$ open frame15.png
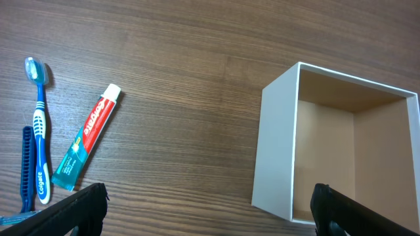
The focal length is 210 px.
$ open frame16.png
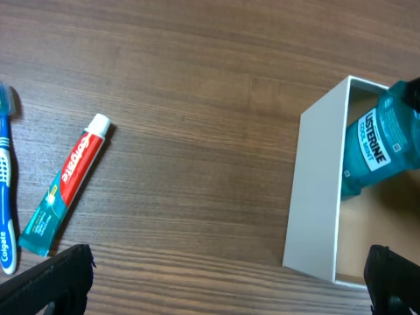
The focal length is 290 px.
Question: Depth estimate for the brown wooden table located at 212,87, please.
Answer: 13.7 inches

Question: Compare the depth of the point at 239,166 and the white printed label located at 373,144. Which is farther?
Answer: the point at 239,166

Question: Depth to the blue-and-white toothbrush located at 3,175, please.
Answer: 11.1 inches

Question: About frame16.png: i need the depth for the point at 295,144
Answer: 13.6 inches

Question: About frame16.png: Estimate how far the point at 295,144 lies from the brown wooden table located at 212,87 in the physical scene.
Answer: 4.9 inches

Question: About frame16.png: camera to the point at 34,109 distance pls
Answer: 12.3 inches

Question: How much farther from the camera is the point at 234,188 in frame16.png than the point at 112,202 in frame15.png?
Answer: 1.8 inches

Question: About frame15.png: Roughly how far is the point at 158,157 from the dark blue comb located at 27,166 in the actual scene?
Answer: 6.2 inches

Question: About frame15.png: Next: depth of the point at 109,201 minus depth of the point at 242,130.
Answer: -2.4 inches

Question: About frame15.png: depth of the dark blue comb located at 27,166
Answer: 10.1 inches

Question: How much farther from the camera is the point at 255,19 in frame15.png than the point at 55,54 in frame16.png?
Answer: 2.4 inches

